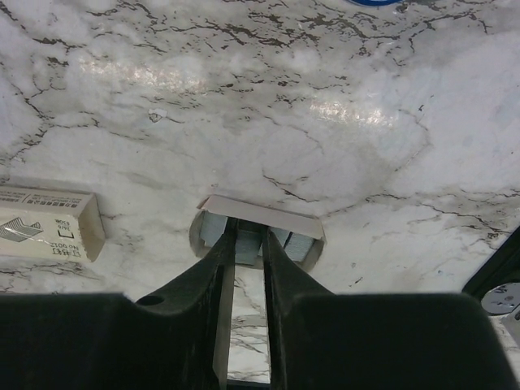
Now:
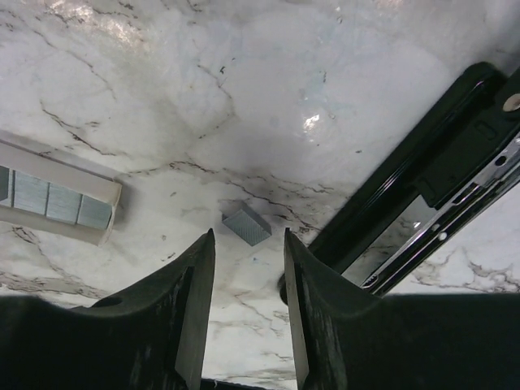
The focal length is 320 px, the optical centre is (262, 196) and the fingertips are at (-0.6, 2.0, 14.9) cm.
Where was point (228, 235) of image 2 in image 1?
[415, 252]
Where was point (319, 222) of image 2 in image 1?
[510, 225]
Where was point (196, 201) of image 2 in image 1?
[386, 227]
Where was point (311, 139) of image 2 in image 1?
[505, 148]
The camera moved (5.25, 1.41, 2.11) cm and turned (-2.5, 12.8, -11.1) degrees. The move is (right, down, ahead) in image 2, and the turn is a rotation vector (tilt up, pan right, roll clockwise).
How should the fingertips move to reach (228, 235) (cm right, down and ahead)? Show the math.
In image 1: (415, 252)
Lens distortion: small
Without the rotation = (415, 252) rotated by (2.5, -12.8, 11.1) degrees = (323, 254)
Parallax in x = 323 - 228 = 95 px
Pixels from centre = 323 - 262 = 61 px
Depth = (focal length · move right - pixels from centre · move ahead) / parallax = (320 · 5.25 - 61 · 2.11) / 95 = (1680 - 128.71) / 95 = 1551.29 / 95 = 16.3 cm
Right of the camera = (x - centre x) · depth / focal length = (228 - 262) · 16.3 / 320 = -1.7 cm
Down from the camera = (y - centre y) · depth / focal length = (235 - 196) · 16.3 / 320 = 2.0 cm
Offset = (right, down, depth) - fingertips = (-1.7, 2.0, 16.3) - (-0.6, 2.0, 14.9) = (-1.1, 0.0, 1.4) cm
Between the fingers? maybe
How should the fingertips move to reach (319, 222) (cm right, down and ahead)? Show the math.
In image 1: (510, 225)
Lens distortion: small
Without the rotation = (510, 225) rotated by (2.5, -12.8, 11.1) degrees = (403, 243)
Parallax in x = 403 - 319 = 84 px
Pixels from centre = 403 - 262 = 141 px
Depth = (focal length · move right - pixels from centre · move ahead) / parallax = (320 · 5.25 - 141 · 2.11) / 84 = (1680 - 297.51) / 84 = 1382.49 / 84 = 16.5 cm
Right of the camera = (x - centre x) · depth / focal length = (319 - 262) · 16.5 / 320 = 2.9 cm
Down from the camera = (y - centre y) · depth / focal length = (222 - 196) · 16.5 / 320 = 1.3 cm
Offset = (right, down, depth) - fingertips = (2.9, 1.3, 16.5) - (-0.6, 2.0, 14.9) = (3.5, -0.7, 1.6) cm
Between the fingers? maybe
